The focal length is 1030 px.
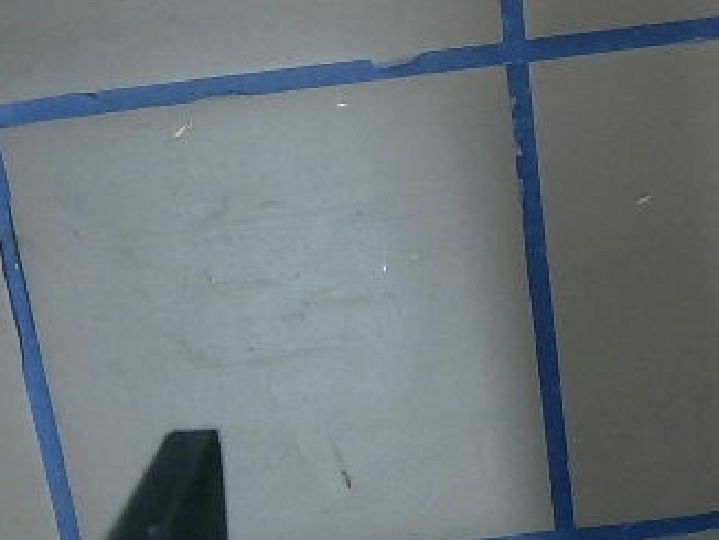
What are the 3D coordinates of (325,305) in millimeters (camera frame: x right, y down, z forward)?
(-16, 16, 491)

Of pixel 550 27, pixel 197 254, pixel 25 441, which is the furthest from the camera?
pixel 25 441

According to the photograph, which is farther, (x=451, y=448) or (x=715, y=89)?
(x=451, y=448)

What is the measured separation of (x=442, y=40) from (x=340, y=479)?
8.58 inches

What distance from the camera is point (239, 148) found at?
0.473 m

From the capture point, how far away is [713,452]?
19.52 inches

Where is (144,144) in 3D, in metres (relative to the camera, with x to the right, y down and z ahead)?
(-0.097, -0.057, 0.476)

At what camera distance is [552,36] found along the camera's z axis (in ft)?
1.465

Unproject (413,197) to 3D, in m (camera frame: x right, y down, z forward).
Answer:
(0.025, -0.033, 0.473)

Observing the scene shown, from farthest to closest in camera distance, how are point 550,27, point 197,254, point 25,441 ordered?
point 25,441, point 197,254, point 550,27

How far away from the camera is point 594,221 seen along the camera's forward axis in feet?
1.538

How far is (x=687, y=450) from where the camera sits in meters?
0.497

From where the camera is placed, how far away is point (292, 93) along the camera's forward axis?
46.4cm

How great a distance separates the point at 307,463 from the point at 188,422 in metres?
0.061

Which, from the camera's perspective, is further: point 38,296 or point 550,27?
point 38,296

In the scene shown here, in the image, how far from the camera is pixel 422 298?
0.486 m

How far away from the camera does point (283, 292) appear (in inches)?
19.32

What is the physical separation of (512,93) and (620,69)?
0.050 metres

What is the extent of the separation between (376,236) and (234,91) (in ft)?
0.301

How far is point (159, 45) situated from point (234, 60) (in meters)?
0.034

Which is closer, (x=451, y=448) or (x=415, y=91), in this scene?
(x=415, y=91)

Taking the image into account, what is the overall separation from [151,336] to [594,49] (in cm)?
24.6

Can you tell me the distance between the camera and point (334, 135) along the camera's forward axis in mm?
468
